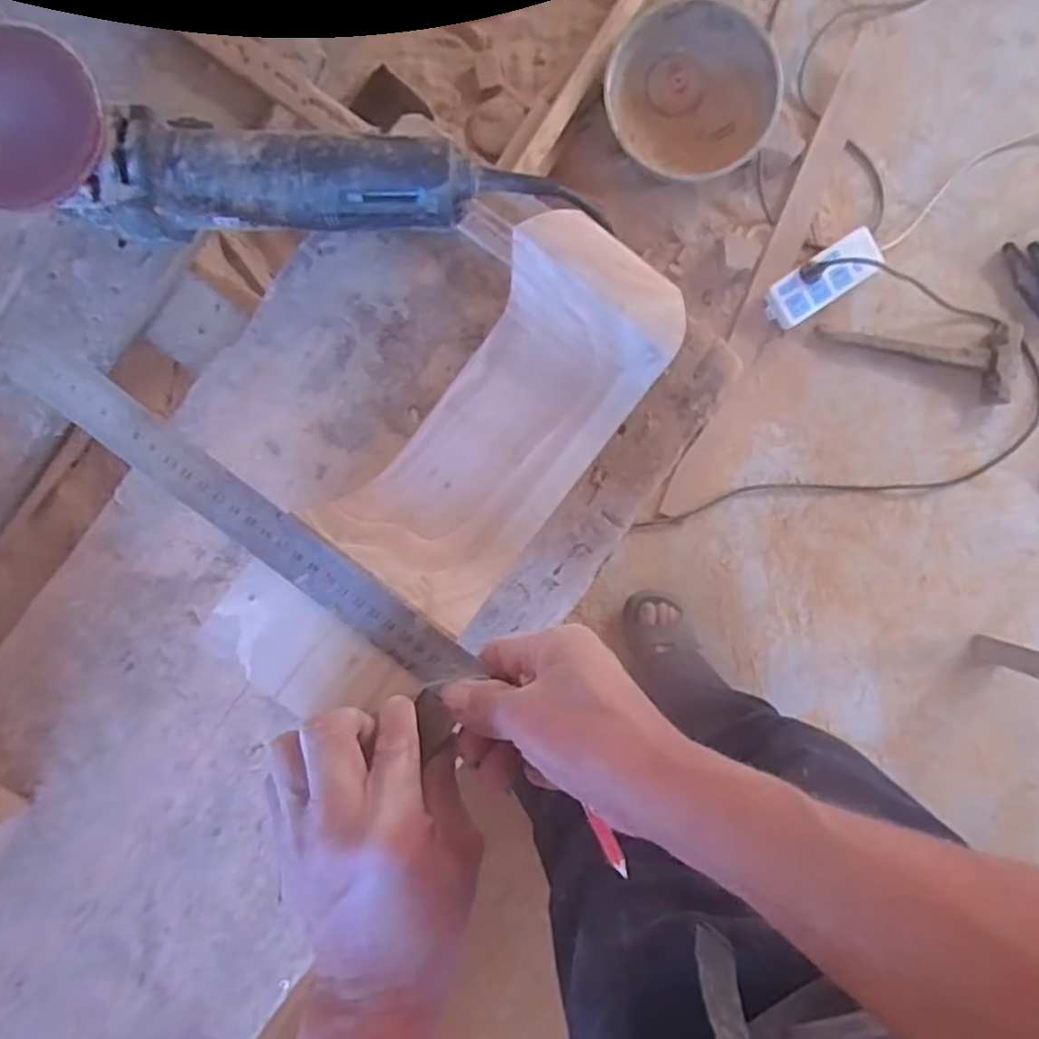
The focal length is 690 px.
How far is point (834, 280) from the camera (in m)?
1.12
